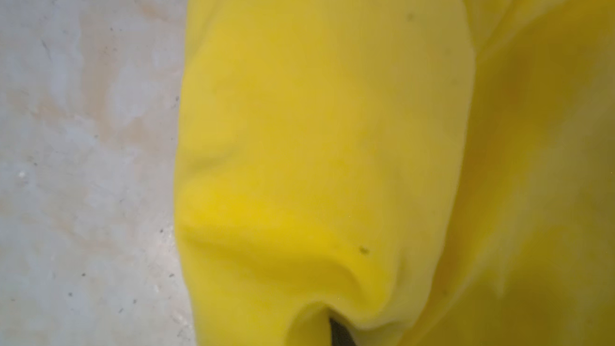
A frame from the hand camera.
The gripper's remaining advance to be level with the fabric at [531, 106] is four centimetres.
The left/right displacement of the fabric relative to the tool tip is eight centimetres right.
